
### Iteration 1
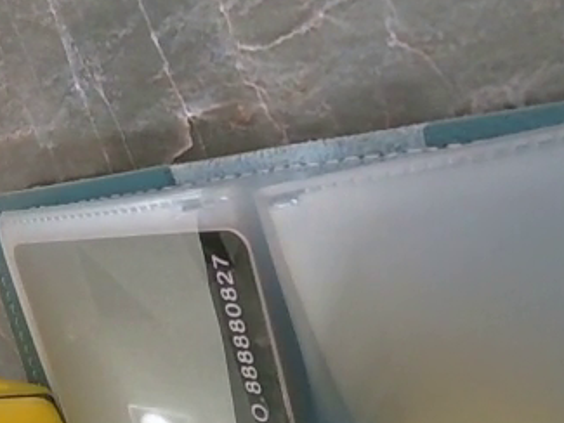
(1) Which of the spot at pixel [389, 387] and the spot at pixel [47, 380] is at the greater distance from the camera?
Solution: the spot at pixel [47, 380]

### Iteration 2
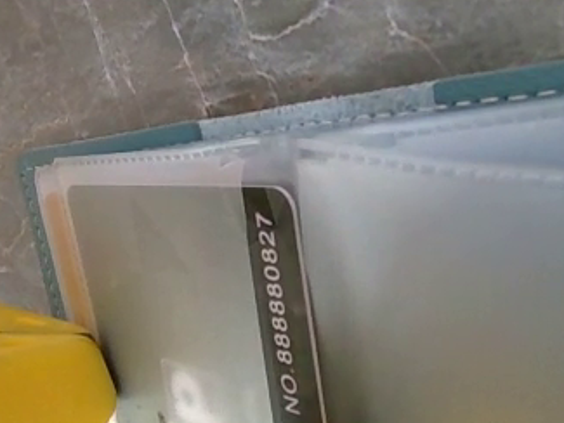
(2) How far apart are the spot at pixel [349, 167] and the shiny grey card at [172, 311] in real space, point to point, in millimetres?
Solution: 47 mm
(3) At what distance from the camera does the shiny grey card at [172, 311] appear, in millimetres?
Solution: 113 mm
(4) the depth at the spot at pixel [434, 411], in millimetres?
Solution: 80 mm

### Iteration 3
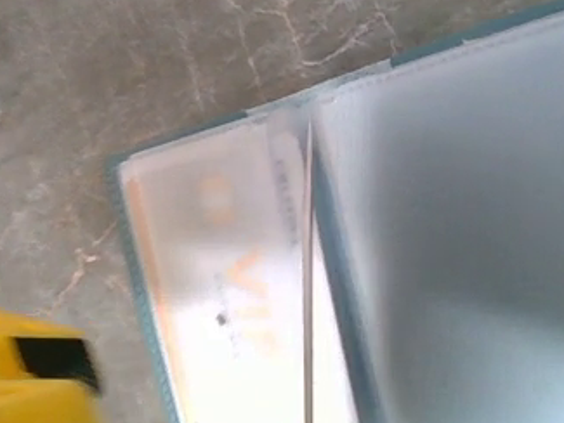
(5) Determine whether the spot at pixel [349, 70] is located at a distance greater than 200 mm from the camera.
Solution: no
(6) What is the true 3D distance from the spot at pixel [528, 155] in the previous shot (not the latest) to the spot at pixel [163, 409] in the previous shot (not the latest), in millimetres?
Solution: 83 mm
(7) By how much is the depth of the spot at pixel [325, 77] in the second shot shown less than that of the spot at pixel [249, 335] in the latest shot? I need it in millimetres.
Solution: 72 mm
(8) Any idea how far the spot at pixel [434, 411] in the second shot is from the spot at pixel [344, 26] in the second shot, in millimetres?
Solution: 48 mm
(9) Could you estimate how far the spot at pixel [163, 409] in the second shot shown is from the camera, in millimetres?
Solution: 122 mm
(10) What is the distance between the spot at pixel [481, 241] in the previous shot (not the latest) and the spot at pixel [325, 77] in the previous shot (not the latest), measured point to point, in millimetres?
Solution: 30 mm
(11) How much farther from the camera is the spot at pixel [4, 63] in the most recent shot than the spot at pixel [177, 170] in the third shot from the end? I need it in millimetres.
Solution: 135 mm
